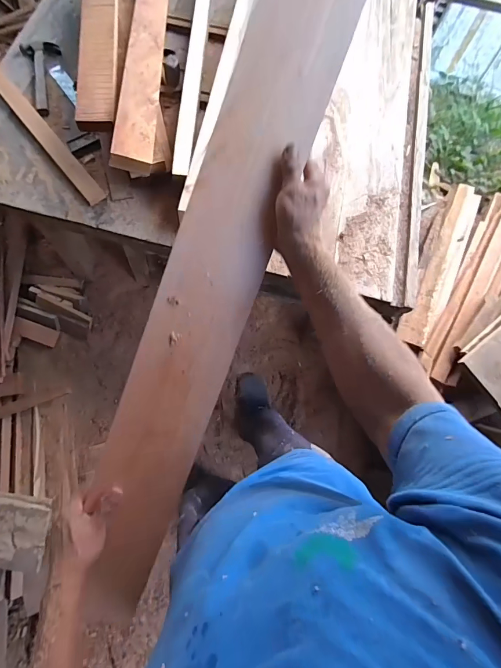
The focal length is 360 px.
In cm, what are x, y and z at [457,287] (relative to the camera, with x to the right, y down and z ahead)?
(60.2, -14.8, 111.1)

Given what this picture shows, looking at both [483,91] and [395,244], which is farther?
[483,91]

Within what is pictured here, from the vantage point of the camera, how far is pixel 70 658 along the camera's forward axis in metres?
0.426

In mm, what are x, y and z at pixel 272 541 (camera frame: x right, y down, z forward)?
(16, 170, 320)

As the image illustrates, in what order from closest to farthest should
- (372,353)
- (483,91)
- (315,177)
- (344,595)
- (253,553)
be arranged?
(344,595), (253,553), (372,353), (315,177), (483,91)

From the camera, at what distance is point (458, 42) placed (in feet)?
6.667

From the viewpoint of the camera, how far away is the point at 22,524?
107.0 centimetres

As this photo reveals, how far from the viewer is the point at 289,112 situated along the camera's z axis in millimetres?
432

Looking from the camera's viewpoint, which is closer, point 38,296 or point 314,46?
point 314,46

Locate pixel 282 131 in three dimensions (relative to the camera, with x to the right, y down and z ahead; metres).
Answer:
(0.039, -0.258, 0.436)

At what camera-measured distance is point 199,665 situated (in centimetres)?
23.7

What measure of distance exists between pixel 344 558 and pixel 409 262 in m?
0.794

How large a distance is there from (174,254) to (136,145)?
42.8 centimetres

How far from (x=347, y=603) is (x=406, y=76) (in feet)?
4.525

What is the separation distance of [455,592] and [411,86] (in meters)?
1.330

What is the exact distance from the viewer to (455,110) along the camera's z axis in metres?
1.906

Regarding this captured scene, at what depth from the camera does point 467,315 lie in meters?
1.051

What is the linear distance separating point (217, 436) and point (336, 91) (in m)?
1.216

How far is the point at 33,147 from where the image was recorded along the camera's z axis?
0.830 meters

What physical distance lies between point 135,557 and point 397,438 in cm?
39.2

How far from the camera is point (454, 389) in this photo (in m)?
1.004

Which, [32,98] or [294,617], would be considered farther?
[32,98]

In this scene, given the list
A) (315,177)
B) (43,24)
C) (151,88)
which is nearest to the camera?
(315,177)
